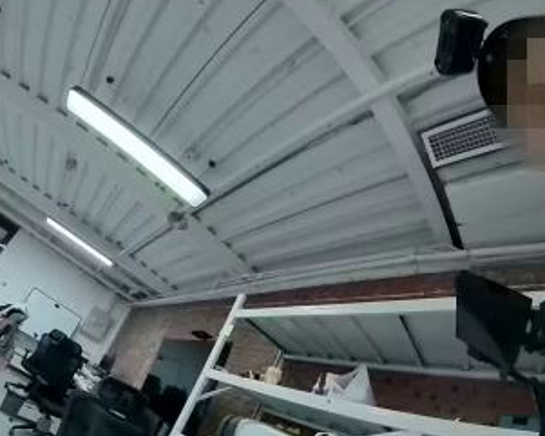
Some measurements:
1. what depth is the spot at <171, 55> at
I'd estimate 1.63 metres.
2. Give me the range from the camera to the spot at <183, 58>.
Maybe 1.65 metres.
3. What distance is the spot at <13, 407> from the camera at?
1.49 metres or so.
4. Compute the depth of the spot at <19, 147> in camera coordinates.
I'd say 2.56 metres.
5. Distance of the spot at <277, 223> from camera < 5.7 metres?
yes
